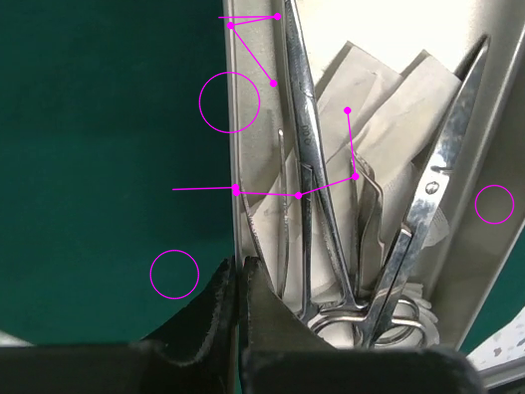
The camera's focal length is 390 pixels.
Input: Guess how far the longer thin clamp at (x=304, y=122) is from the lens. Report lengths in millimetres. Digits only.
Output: 130
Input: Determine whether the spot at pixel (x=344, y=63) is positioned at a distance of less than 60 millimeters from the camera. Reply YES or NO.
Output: NO
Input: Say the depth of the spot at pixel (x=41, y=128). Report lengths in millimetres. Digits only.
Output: 185
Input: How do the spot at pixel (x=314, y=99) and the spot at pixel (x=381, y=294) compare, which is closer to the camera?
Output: spot at pixel (x=314, y=99)
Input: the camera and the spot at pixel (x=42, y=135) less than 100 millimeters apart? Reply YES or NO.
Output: NO
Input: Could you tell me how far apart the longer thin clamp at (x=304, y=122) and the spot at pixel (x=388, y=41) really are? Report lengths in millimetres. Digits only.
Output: 38
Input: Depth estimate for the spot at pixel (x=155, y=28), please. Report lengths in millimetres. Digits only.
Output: 181
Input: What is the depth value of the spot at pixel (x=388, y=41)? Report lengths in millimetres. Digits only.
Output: 126
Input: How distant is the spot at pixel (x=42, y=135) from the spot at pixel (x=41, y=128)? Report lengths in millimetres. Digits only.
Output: 4
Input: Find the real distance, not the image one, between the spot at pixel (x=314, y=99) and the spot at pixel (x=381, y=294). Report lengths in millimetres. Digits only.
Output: 102
